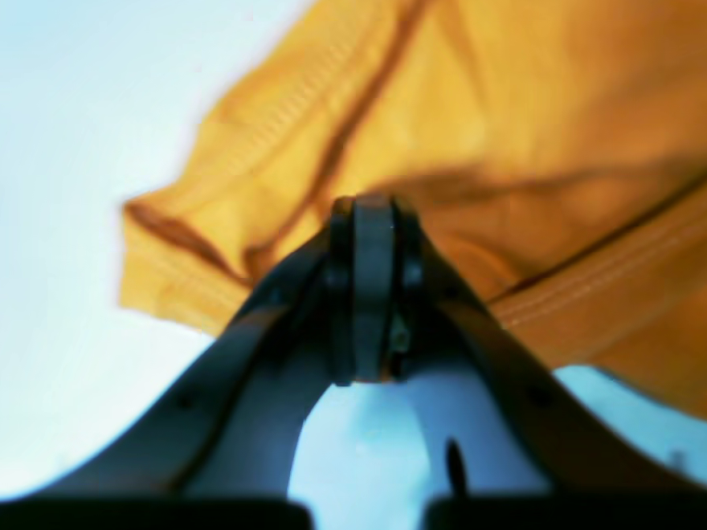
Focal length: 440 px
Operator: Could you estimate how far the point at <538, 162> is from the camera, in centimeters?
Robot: Looks like 12.3cm.
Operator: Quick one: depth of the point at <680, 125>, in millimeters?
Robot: Maybe 122mm.
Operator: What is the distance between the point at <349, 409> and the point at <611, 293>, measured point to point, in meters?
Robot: About 0.079m.
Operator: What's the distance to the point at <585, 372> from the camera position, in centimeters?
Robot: Around 11.8cm.
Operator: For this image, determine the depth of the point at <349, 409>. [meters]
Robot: Its depth is about 0.125m.
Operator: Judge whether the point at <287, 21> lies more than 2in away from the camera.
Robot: Yes.
